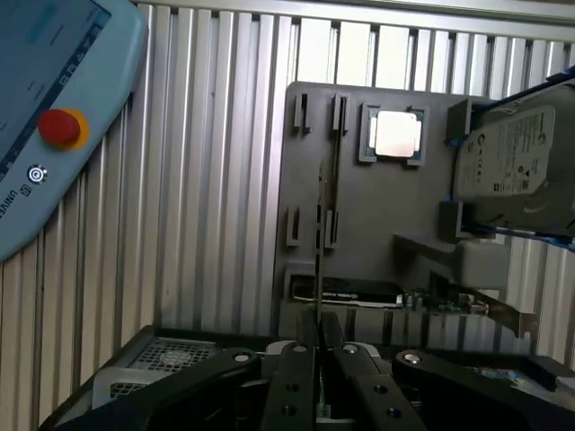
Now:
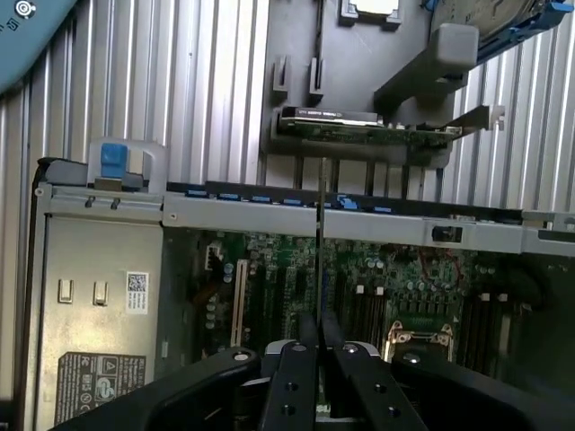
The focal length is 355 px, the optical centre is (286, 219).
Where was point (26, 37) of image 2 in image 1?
[39, 199]
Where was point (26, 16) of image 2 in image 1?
[39, 182]
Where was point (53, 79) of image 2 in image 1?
[65, 227]
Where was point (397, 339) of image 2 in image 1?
out of view
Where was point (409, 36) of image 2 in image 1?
[430, 177]
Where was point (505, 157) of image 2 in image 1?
[536, 295]
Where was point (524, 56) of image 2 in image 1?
hidden
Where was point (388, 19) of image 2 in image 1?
[409, 161]
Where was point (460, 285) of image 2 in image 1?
out of view
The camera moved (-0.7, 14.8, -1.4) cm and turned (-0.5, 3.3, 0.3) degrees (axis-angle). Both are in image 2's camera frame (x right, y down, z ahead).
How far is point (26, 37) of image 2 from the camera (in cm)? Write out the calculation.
Match in image 1: (39, 199)
Lens distortion: small
With the camera's turn undone = (39, 199) rotated by (0.5, -3.3, -0.3) degrees = (7, 196)
Parallax in y = 196 - 37 = 159 px
Pixels from centre = 196 - 219 = -23 px
Depth = (focal length * move down - pixels from centre * move ahead) / parallax = (355 * 14.8 - (-23) * (-1.4)) / 159 = (5254 - 32.2) / 159 = 5221.8 / 159 = 32.8 cm
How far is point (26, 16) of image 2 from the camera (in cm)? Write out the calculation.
Match in image 1: (39, 182)
Lens distortion: small
With the camera's turn undone = (39, 182) rotated by (0.5, -3.3, -0.3) degrees = (7, 179)
Parallax in y = 179 - 16 = 163 px
Pixels from centre = 179 - 219 = -40 px
Depth = (focal length * move down - pixels from centre * move ahead) / parallax = (355 * 14.8 - (-40) * (-1.4)) / 163 = (5254 - 56) / 163 = 5198 / 163 = 31.9 cm
